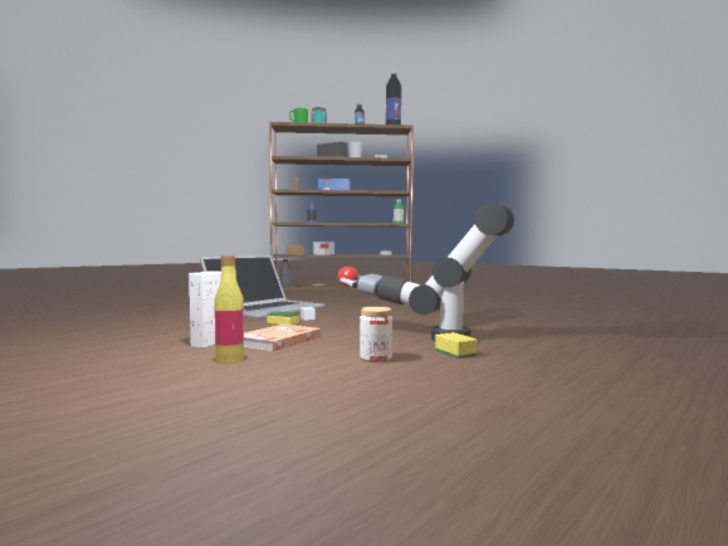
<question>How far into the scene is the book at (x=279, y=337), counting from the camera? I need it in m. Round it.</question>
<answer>1.12 m.</answer>
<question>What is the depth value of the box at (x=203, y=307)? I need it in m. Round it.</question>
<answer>1.11 m.</answer>
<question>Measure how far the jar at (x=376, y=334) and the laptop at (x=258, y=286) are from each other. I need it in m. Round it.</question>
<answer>1.03 m.</answer>
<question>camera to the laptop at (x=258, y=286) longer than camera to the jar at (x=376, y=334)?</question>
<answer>Yep.</answer>
